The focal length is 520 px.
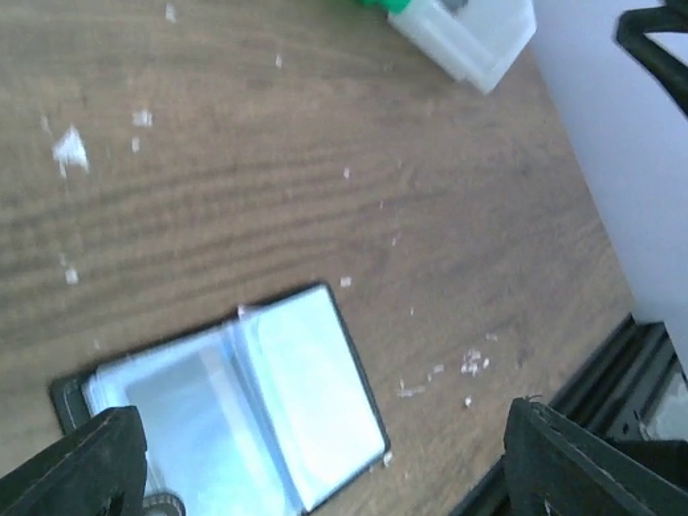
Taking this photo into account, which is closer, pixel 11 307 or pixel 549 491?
pixel 549 491

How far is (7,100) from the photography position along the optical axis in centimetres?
21.3

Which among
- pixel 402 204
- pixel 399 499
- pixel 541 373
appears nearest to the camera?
pixel 399 499

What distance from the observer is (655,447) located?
1.412 ft

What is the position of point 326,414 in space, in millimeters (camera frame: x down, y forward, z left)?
(80, 269, 9)

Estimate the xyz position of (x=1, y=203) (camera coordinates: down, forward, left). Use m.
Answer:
(-0.022, 0.201, 0.137)

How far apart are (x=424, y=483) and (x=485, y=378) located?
10.4 cm

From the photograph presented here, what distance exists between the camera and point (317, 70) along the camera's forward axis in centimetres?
36.1

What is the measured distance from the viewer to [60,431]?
0.634 feet

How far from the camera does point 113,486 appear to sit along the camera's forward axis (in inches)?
3.16

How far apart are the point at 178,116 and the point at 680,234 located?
63.5 centimetres

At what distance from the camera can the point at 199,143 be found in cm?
27.5

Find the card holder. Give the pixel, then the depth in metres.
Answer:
(237, 407), 0.235 metres

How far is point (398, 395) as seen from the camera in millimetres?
325

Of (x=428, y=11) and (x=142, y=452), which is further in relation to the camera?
(x=428, y=11)

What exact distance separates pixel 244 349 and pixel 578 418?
35.5 centimetres

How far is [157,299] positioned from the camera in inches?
9.24

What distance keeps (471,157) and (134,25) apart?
0.312m
